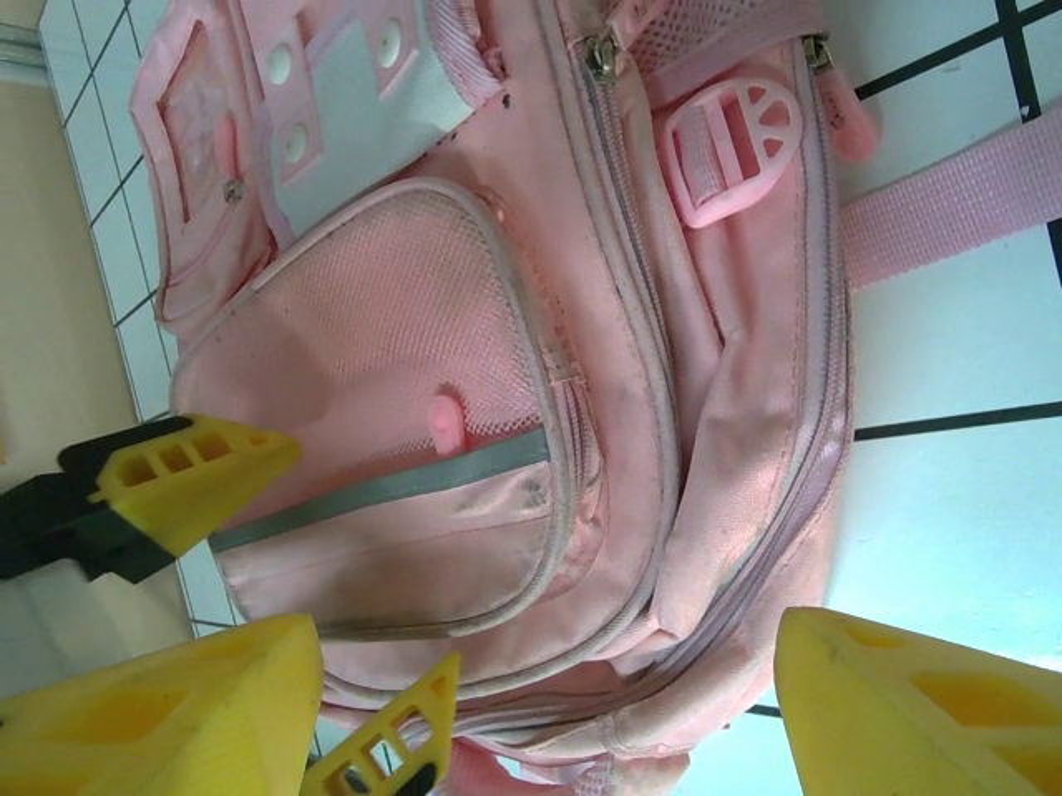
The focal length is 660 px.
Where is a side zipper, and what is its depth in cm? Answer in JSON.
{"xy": [664, 334], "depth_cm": 19.1}
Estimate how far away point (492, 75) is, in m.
0.188
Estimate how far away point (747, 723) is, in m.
0.252
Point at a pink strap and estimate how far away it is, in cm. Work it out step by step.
Location: (945, 209)
Opposite edges: (941, 161), (981, 245)
Size in pixels = sqrt((981 - 941)^2 + (245 - 161)^2) = 93 px
True size: about 2.5 cm
Depth = focal length * true size / size in pixels = 660 * 2.5 / 93 = 17.7 cm
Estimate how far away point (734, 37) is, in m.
0.177
